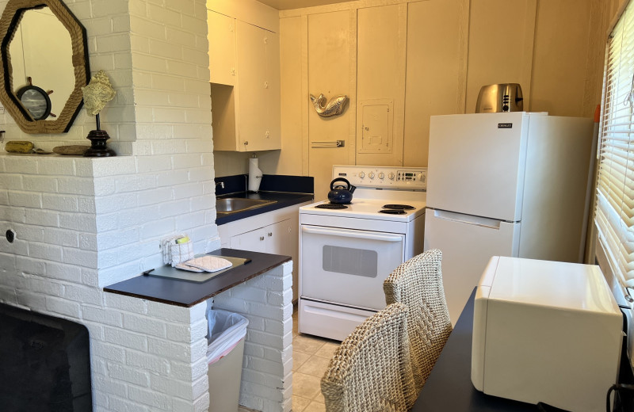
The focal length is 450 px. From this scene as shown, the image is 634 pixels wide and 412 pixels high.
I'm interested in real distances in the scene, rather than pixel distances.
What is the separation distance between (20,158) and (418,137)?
2.56 metres

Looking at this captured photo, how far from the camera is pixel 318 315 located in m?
3.14

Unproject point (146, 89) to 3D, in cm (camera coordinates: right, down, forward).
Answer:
(-71, -48, 185)

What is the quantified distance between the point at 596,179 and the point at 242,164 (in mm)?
2662

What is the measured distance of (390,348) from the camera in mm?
1105

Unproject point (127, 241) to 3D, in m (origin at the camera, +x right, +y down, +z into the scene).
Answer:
(-0.77, 0.14, 1.82)

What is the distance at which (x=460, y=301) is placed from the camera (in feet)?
9.01

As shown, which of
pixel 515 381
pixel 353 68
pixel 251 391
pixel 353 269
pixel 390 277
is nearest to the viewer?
pixel 515 381

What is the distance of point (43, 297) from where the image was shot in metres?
1.92

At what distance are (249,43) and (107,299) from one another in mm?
2356

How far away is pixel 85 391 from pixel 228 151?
226cm

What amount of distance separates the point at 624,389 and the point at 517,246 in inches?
66.8

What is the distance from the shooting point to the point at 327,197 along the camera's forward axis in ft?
12.0

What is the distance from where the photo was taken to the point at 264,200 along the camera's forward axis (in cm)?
351

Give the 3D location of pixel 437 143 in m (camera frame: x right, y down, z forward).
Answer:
(0.74, -0.38, 2.75)

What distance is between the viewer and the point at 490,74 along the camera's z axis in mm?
3123

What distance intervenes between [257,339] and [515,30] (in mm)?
2605

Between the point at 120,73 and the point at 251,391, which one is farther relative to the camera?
the point at 251,391

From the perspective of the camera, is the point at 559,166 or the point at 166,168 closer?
the point at 166,168

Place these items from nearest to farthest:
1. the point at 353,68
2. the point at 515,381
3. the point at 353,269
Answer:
the point at 515,381
the point at 353,269
the point at 353,68

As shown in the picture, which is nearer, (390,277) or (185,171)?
(390,277)

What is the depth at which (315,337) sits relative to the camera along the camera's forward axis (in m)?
3.21

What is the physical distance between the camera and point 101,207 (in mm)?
1712
